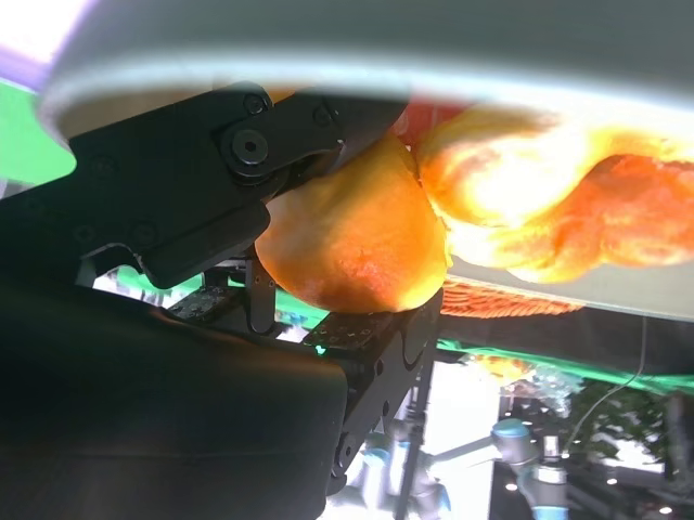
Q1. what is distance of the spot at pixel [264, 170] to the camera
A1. 0.080 meters

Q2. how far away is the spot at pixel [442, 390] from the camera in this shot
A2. 1.785 meters

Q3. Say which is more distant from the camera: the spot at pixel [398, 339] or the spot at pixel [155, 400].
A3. The spot at pixel [398, 339]

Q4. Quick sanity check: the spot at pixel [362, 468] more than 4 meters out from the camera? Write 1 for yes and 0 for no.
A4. 0

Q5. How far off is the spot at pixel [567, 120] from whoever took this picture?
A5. 0.087 meters

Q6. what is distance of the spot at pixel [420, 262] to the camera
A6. 0.114 meters

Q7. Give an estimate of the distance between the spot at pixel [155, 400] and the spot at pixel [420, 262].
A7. 0.076 meters

